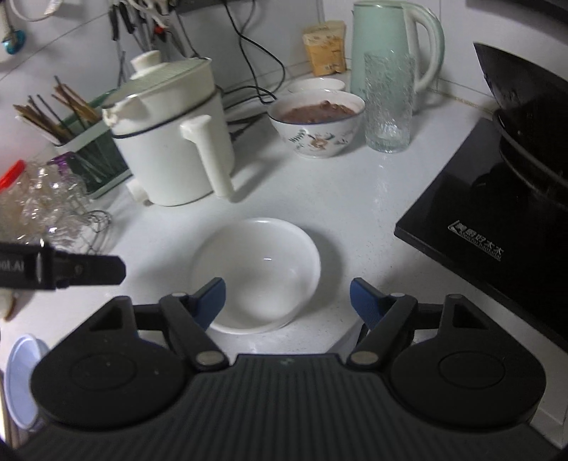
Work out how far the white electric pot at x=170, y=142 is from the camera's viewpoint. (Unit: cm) about 29.1 centimetres
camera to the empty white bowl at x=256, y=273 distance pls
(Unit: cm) about 26.5 centimetres
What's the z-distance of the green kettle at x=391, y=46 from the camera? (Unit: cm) about 37.5 centimetres
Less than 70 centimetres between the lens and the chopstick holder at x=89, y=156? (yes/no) yes
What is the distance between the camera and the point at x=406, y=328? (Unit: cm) about 7.1 centimetres
